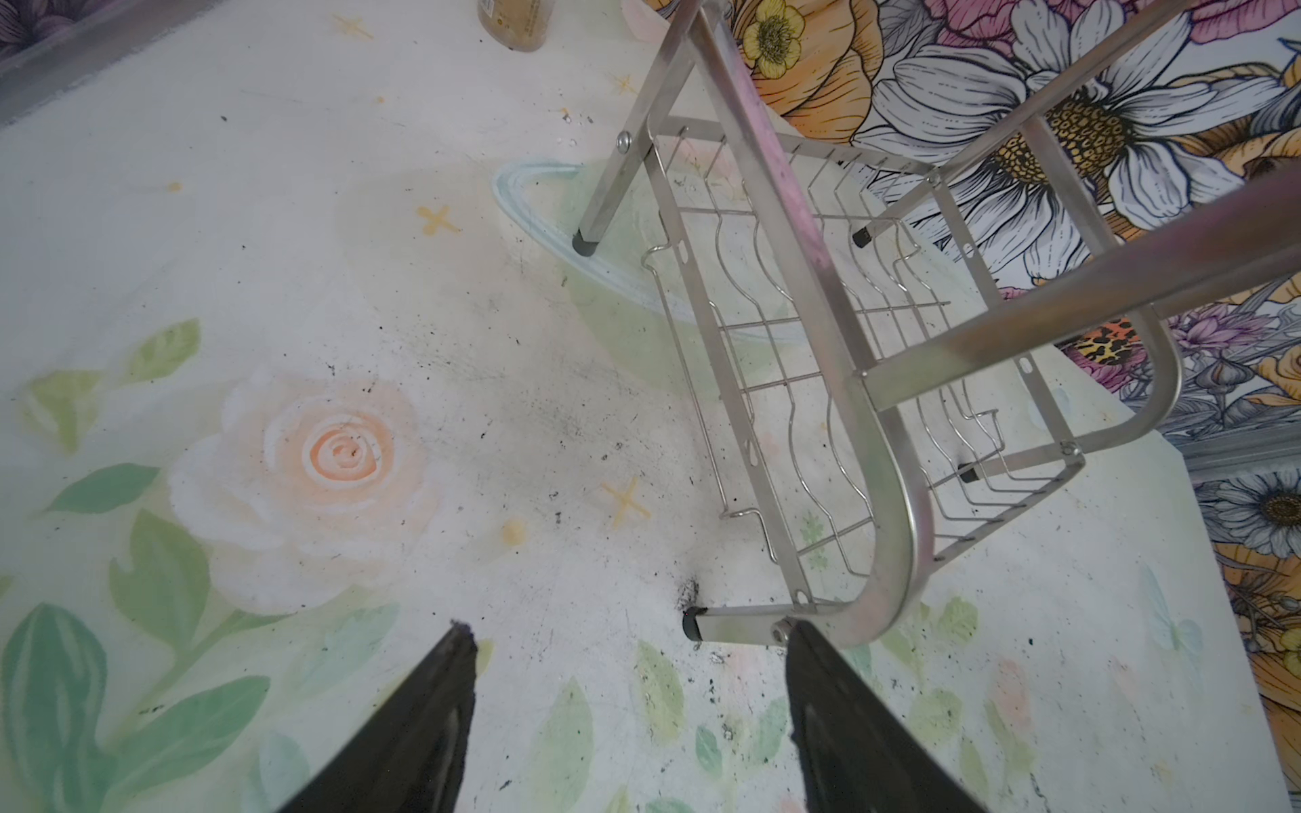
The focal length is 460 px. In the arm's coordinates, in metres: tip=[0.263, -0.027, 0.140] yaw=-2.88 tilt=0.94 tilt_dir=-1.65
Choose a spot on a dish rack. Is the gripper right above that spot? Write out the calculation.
Dish rack: at (860, 370)
Spot straight below the gripper: (513, 622)
Error right in the image ≈ 0.065 m
Error up in the image ≈ 0.068 m
Image right, in the arm's axes = (cos(yaw), sin(yaw)) = (cos(-2.88), sin(-2.88)) = (-0.966, -0.259)
Image up, in the arm's axes = (-sin(yaw), cos(yaw)) = (0.259, -0.966)
Move = error right × image right + error up × image up = 0.065 × (-0.966, -0.259) + 0.068 × (0.259, -0.966) = (-0.045, -0.083) m
Goal = tip + move = (0.263, -0.027) + (-0.045, -0.083) = (0.218, -0.110) m
Length of the move = √((-0.045)² + (-0.083)²) = 0.094 m
Lined up (within 0.02 m)? 0.094 ≥ 0.02, so no
